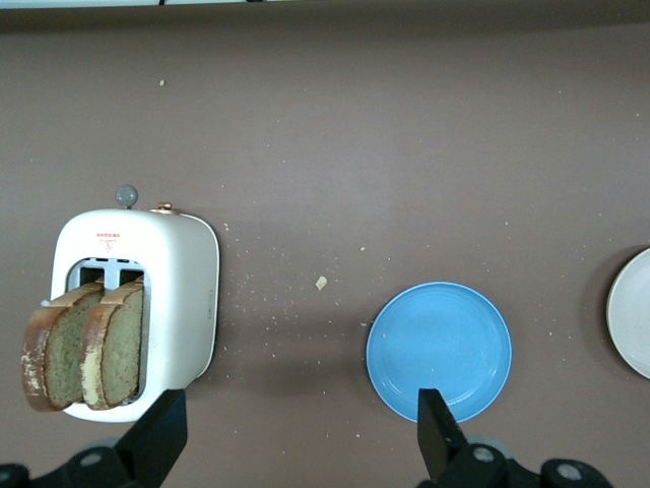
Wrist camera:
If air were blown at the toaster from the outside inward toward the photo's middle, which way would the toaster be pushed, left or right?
right

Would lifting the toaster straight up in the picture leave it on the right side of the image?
no

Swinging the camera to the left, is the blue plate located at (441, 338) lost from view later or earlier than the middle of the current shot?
earlier

